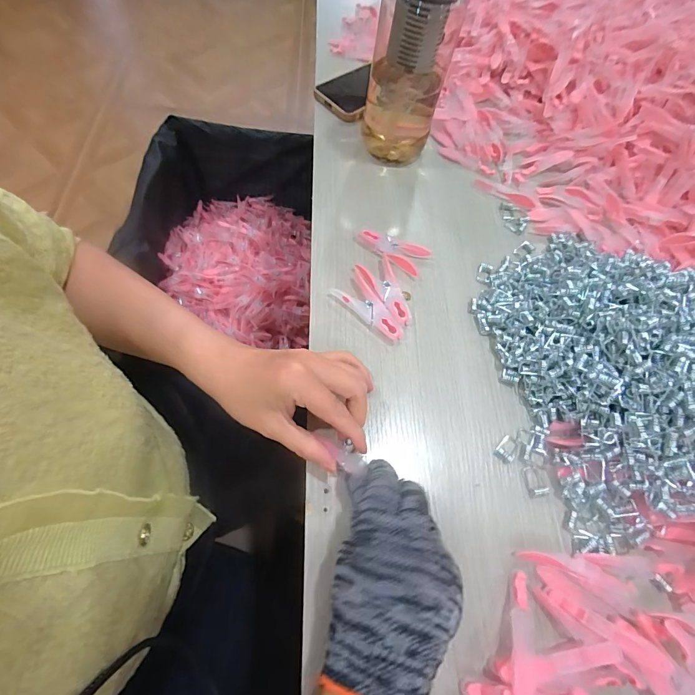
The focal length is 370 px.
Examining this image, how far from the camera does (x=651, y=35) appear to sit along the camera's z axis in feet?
1.559

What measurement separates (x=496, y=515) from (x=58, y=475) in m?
0.294

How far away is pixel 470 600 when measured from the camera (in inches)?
10.39

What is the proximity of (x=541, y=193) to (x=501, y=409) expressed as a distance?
28.9cm

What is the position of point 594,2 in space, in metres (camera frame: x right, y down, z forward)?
(0.354, -0.494, 0.523)

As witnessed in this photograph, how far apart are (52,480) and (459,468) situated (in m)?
0.273

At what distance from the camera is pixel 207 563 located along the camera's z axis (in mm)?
405

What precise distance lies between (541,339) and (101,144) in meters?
1.809

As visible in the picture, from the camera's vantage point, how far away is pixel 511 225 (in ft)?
1.410

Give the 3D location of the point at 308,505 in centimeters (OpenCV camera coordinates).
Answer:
(-3.0, 12.0, 27.9)

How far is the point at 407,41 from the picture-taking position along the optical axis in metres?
0.358

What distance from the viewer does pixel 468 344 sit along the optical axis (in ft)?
1.157

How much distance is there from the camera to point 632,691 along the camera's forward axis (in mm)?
250

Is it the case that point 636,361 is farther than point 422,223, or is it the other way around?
point 422,223

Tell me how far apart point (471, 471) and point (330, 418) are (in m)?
0.131

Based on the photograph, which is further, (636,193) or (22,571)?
(636,193)

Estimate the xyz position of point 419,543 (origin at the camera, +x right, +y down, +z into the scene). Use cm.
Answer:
(4.2, 11.3, 21.1)

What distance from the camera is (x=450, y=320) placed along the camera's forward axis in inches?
14.40

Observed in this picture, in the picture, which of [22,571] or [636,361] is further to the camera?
[636,361]

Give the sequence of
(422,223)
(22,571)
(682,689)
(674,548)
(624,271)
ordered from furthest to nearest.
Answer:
(422,223), (624,271), (674,548), (682,689), (22,571)

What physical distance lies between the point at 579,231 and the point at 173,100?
6.504 ft

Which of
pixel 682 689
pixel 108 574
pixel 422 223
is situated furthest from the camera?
pixel 422 223

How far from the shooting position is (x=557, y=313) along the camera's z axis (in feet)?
1.102
